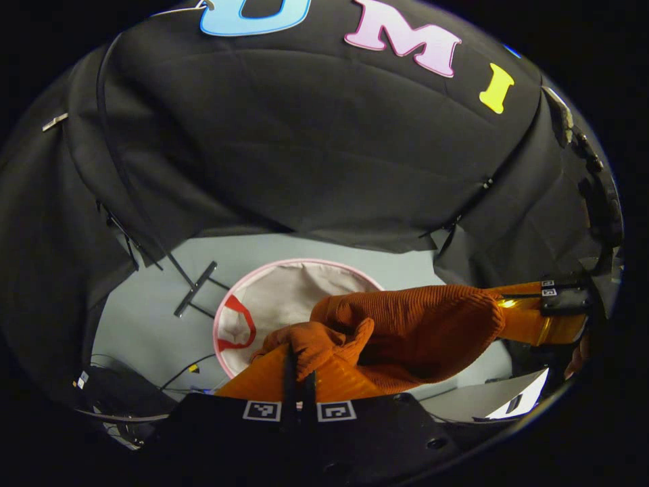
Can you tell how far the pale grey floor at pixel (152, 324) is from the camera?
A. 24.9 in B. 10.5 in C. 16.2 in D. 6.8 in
A.
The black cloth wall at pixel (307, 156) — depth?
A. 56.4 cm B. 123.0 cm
A.
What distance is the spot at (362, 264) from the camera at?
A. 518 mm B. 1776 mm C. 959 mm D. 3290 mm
C.
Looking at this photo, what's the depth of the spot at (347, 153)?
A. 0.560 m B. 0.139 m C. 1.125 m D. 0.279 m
A.
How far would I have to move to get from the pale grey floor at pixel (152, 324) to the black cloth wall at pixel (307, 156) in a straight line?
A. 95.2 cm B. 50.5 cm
A.
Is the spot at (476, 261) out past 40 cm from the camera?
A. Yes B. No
A.
